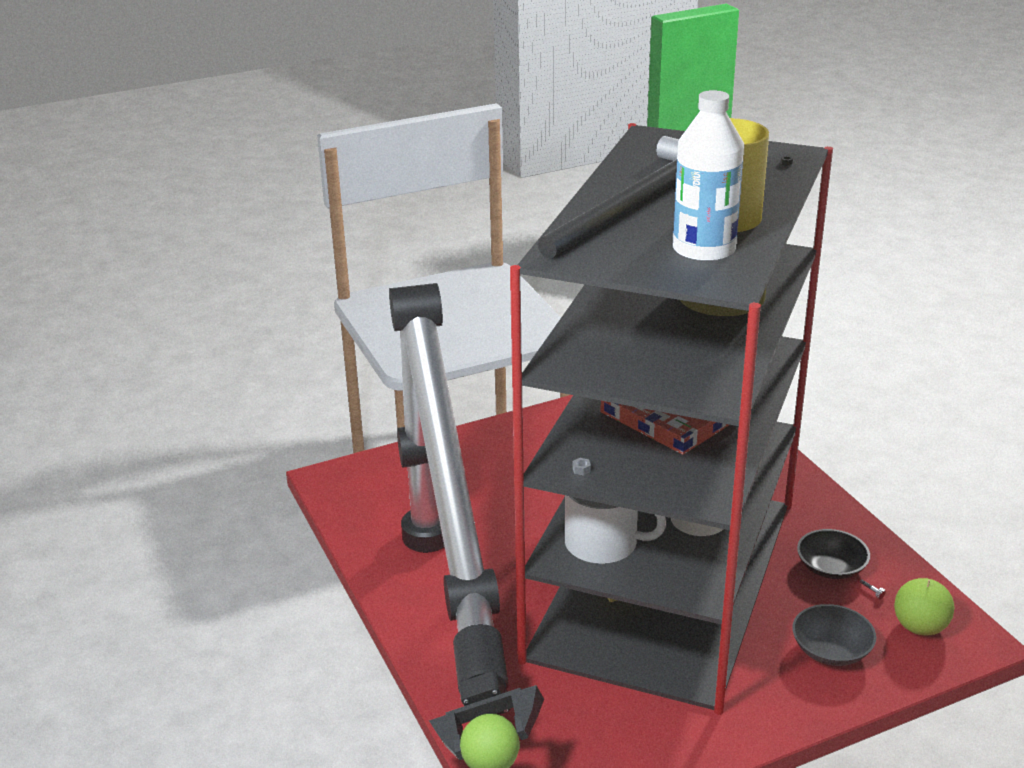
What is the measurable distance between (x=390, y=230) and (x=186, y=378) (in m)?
1.034

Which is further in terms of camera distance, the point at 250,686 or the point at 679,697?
the point at 250,686

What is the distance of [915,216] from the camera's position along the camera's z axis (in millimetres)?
4437

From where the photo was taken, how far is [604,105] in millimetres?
4763

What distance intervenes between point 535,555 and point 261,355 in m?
2.239

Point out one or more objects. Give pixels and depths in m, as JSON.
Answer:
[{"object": "nut", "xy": [581, 466], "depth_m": 1.550}]

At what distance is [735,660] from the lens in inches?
66.34

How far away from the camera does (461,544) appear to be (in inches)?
63.35

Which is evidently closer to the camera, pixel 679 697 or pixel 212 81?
pixel 679 697

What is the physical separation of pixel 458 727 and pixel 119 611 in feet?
5.169

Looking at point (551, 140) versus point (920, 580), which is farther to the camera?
point (551, 140)

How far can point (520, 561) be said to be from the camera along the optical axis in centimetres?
160.2

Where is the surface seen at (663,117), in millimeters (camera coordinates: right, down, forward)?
(407, -715, 3596)

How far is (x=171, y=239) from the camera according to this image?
172.76 inches

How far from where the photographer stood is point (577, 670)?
1670 millimetres

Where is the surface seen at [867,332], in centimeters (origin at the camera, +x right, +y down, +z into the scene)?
(100.6, -14.6, 379.3)

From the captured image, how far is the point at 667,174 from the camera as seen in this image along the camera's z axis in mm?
1543

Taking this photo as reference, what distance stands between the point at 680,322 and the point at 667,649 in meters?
0.428
